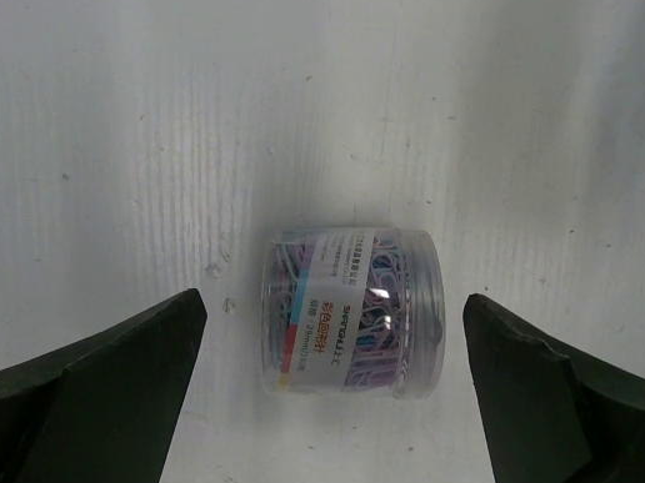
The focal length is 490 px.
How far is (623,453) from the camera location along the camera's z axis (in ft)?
0.199

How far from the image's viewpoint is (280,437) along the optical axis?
0.209 m

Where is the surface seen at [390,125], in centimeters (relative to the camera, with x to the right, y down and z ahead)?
(2.7, -4.6, 19.2)

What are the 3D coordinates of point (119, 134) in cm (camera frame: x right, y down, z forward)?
(-7.8, -4.1, 19.3)

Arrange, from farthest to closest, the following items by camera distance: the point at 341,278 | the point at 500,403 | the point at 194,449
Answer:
the point at 194,449, the point at 341,278, the point at 500,403

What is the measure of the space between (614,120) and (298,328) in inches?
6.02

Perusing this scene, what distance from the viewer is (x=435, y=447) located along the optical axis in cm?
20.9

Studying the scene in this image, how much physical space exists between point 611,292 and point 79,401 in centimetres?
20.0

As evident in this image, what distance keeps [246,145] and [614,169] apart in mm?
149

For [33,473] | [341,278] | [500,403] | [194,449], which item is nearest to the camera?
[33,473]

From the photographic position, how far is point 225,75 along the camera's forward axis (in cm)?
19.0

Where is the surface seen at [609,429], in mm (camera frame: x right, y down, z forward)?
(40, 26, 64)

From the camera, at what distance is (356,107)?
0.627 feet

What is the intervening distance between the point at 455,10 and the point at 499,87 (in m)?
0.034

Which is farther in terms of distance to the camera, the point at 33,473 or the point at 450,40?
the point at 450,40

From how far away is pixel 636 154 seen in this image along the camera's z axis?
0.629ft

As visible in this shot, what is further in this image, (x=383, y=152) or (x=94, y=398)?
(x=383, y=152)

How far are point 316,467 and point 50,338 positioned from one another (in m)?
0.123

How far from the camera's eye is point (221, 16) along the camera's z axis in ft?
0.615

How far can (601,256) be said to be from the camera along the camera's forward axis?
7.77 inches

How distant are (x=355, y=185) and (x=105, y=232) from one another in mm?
101

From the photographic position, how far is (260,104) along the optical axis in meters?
0.191

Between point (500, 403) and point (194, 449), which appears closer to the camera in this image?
point (500, 403)
